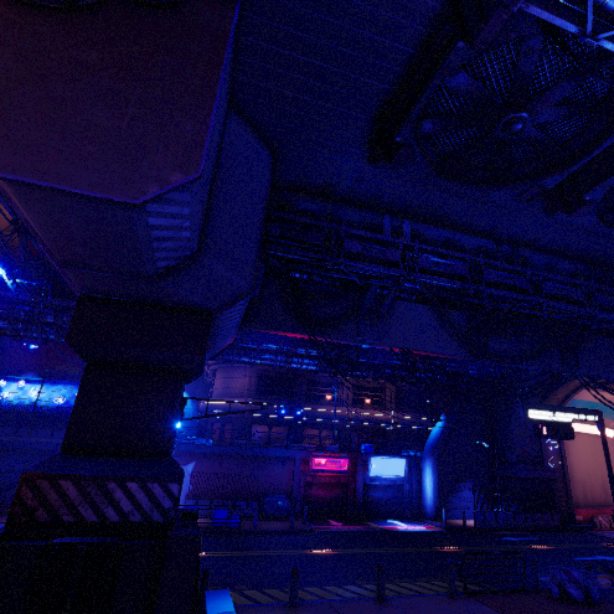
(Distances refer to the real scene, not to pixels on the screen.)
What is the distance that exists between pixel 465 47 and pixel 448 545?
82.8 feet

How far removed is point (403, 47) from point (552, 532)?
34440 mm

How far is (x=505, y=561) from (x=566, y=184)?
1857cm

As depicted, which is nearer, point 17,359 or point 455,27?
point 455,27

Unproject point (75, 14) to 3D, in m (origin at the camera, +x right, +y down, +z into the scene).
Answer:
(-3.69, -4.71, 6.56)

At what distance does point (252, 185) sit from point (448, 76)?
5.56 meters

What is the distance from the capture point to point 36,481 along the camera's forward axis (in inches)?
326

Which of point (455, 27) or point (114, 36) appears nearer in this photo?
point (114, 36)

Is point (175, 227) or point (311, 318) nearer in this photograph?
point (175, 227)

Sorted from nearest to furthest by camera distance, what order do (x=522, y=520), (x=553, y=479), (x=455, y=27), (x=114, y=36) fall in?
(x=114, y=36)
(x=455, y=27)
(x=522, y=520)
(x=553, y=479)

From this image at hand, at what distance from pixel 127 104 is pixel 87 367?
599cm

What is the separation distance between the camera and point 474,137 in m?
9.79

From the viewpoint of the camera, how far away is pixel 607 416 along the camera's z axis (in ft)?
124

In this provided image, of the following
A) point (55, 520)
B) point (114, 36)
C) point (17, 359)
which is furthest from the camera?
point (17, 359)

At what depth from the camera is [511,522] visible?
95.0 feet

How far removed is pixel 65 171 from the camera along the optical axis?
18.7 feet

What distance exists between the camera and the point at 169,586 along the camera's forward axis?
7.72m

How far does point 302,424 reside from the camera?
39.3 metres

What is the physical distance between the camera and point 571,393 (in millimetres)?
33040

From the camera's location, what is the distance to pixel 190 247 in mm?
8362

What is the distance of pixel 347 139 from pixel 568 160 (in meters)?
5.93

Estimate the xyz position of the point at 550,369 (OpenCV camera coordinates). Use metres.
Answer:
(11.00, 2.78, 17.12)

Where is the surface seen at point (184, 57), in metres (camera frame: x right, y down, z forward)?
(-2.07, -4.28, 6.85)
